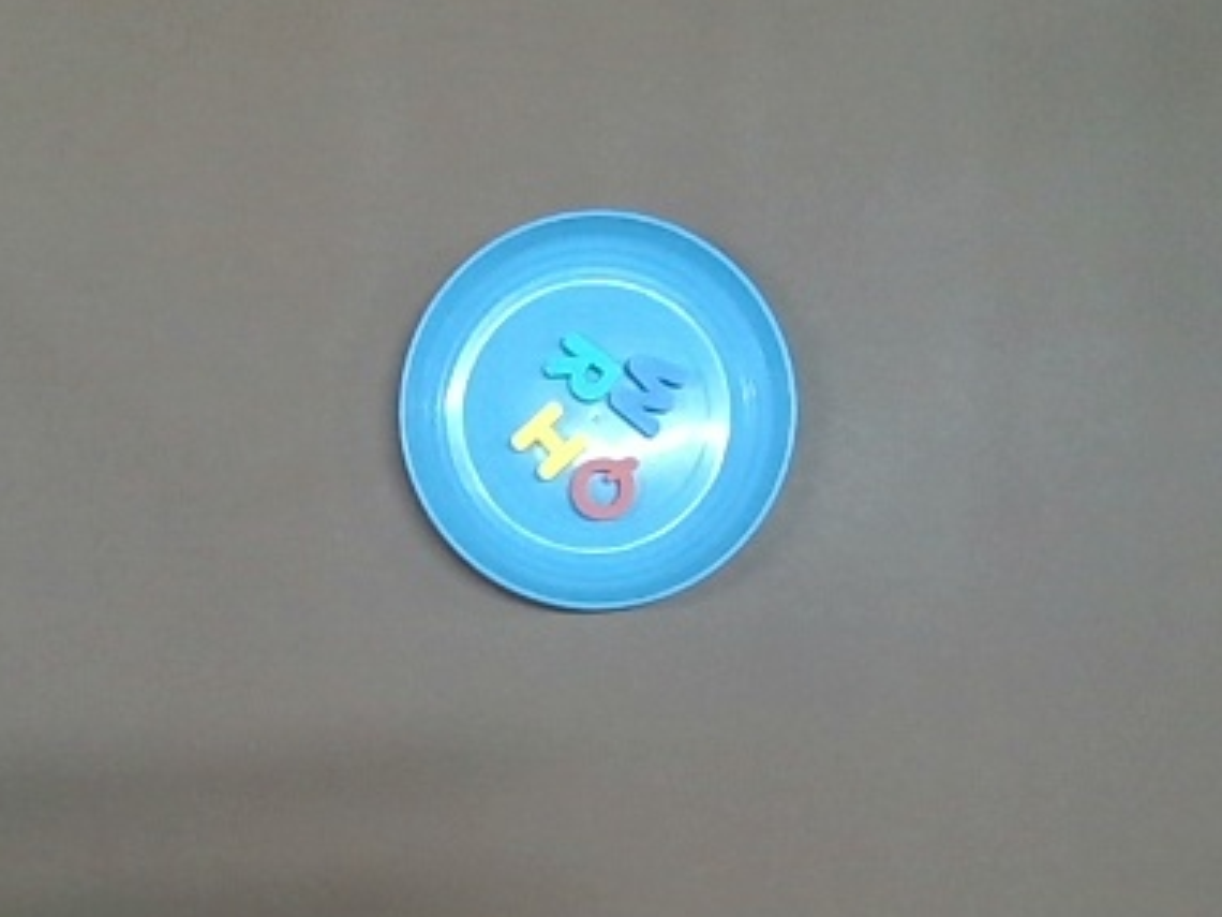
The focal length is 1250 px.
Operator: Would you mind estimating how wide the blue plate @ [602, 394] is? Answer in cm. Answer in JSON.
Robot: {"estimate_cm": 19.6}
